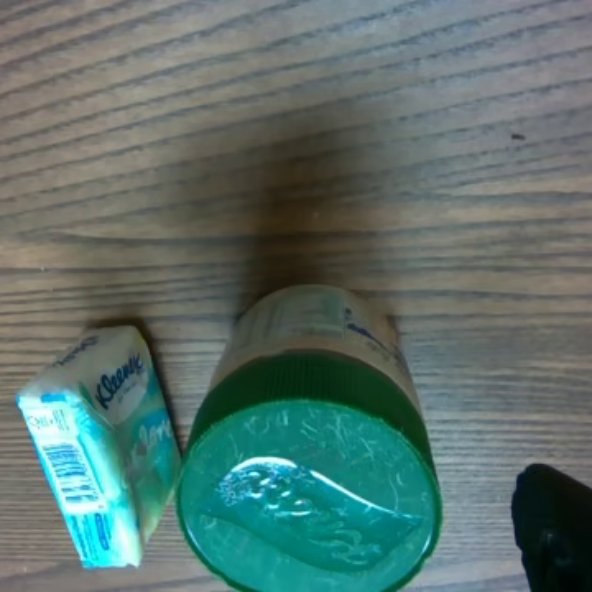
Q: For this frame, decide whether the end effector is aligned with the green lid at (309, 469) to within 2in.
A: yes
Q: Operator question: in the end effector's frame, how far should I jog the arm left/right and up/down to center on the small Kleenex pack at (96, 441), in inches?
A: left 2.0in; down 1.7in
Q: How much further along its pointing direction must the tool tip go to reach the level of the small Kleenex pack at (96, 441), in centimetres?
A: 6.2cm
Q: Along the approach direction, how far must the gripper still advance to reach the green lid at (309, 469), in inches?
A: 1.0in
